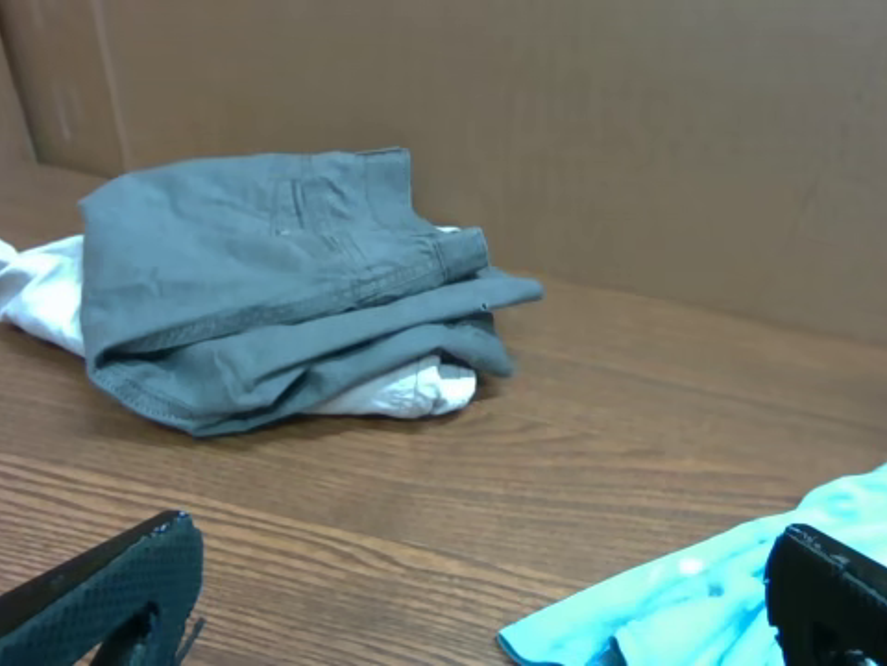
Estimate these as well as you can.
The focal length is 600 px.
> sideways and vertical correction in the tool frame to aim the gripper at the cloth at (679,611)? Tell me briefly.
Go 0.088 meters right and 0.165 meters down.
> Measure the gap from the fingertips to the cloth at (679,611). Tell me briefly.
Roughly 0.223 meters.
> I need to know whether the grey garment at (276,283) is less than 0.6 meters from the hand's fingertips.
Yep.
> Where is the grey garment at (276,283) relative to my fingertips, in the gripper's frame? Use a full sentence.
It's 0.130 meters left, 0.060 meters down and 0.269 meters forward in the gripper's frame.
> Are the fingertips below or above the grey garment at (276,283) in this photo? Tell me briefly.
The fingertips appear below the grey garment at (276,283) in the photo.
